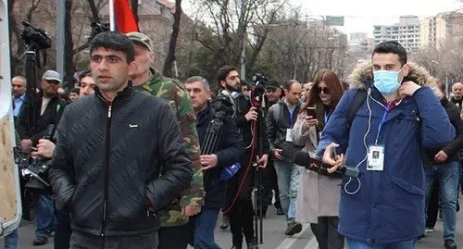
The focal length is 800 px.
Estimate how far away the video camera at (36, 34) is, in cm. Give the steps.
Endpoints: (21, 32), (51, 46)
Actual span ≈ 28.6 cm
Apparent span = √((51 - 21)² + (46 - 32)²) = 33 px
Depth = focal length · actual span / apparent span = 800 · 28.6 / 33 = 693.3 cm
